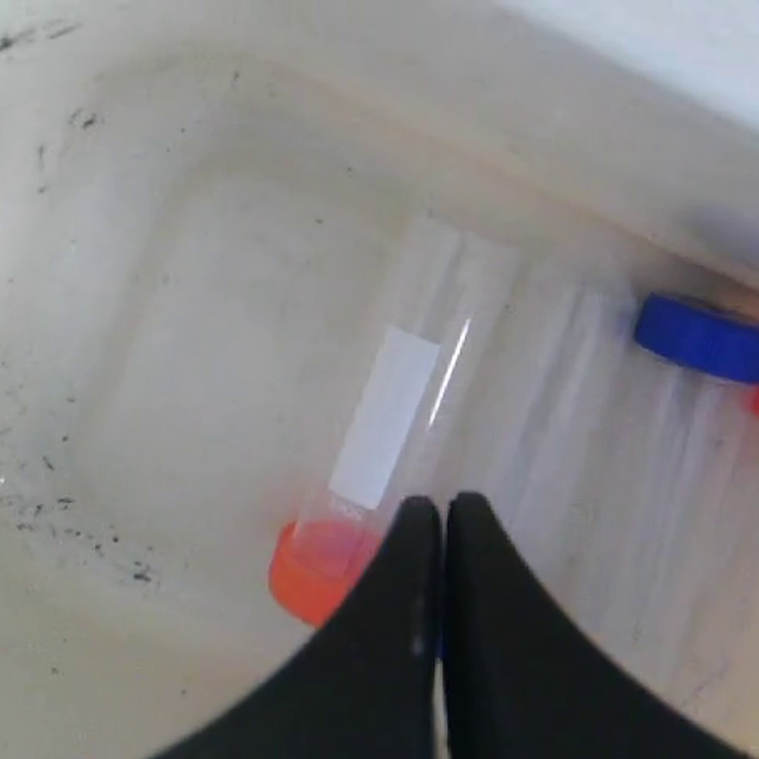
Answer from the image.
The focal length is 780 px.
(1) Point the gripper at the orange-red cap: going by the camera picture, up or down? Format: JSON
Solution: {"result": "down"}
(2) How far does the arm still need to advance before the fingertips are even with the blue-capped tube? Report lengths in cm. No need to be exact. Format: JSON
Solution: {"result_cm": 7}
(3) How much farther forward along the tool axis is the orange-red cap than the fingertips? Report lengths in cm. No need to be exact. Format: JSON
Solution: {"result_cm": 6}
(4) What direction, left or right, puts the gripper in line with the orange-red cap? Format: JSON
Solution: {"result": "left"}
